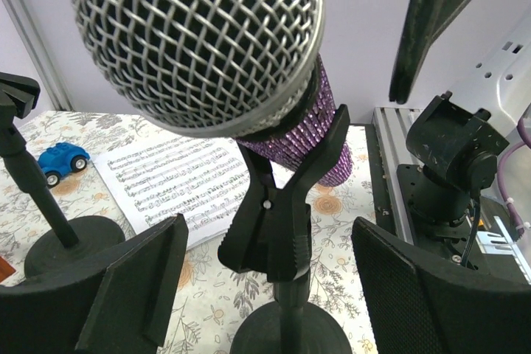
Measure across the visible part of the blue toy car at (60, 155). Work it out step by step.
Physical span ≈ 5.0 cm
Edges: (54, 145), (70, 173)
Span in pixels = √((70 - 54)² + (173 - 145)²) = 32 px
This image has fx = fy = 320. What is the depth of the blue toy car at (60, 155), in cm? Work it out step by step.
Distance = focal length × physical span / span in pixels = 320 × 5.0 / 32 = 50.0 cm
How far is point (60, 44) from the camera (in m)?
0.68
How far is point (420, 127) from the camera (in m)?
0.35
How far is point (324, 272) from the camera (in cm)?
35.8
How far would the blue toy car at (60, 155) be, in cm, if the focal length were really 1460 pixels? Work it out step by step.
Distance = focal length × physical span / span in pixels = 1460 × 5.0 / 32 = 228.1 cm
